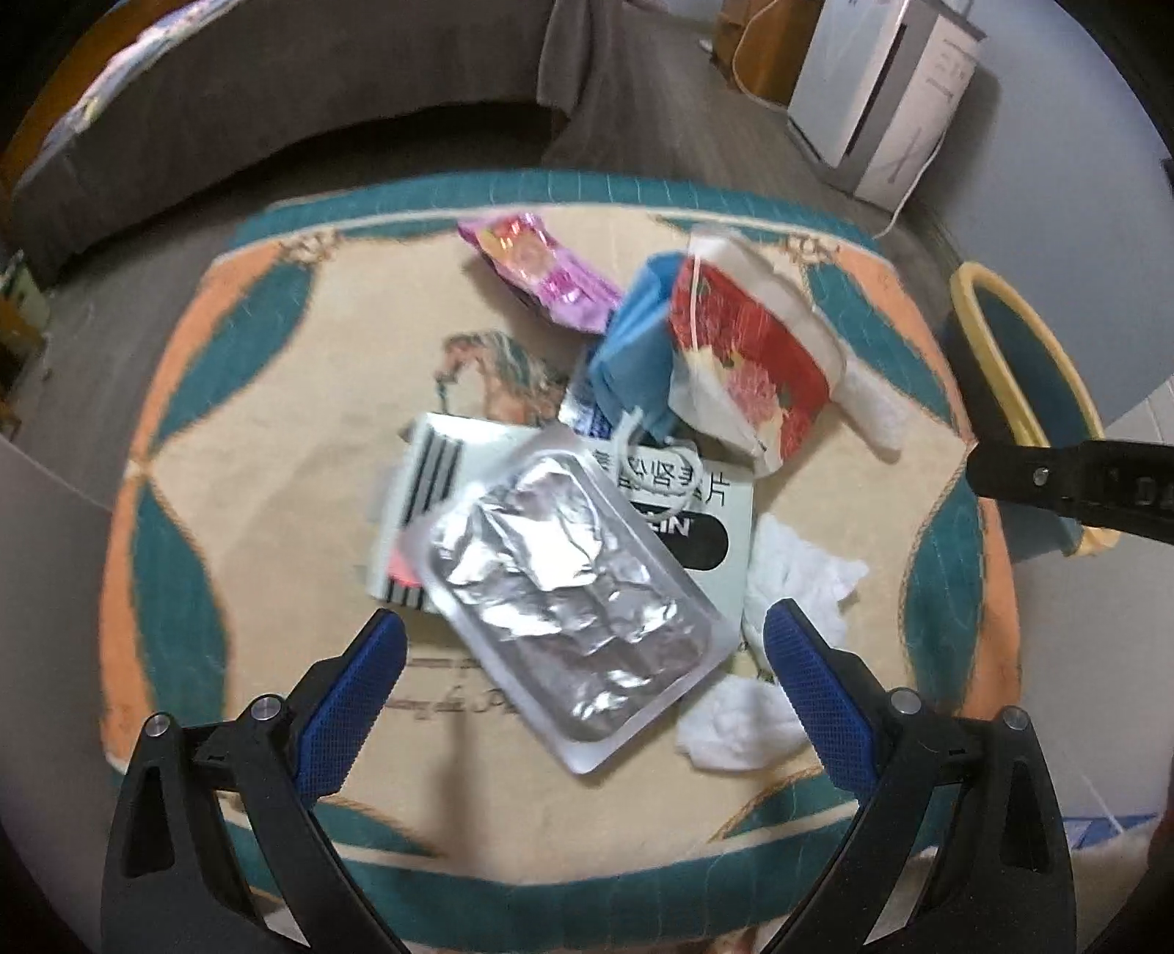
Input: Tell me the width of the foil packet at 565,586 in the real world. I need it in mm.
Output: 68mm
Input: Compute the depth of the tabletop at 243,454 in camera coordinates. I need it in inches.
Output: 6.7in
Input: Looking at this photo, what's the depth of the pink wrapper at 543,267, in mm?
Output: 197mm
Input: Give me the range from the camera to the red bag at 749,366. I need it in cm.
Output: 16.2cm
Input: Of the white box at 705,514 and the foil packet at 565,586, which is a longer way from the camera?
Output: the white box
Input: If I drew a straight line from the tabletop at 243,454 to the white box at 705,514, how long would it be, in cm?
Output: 20.8cm
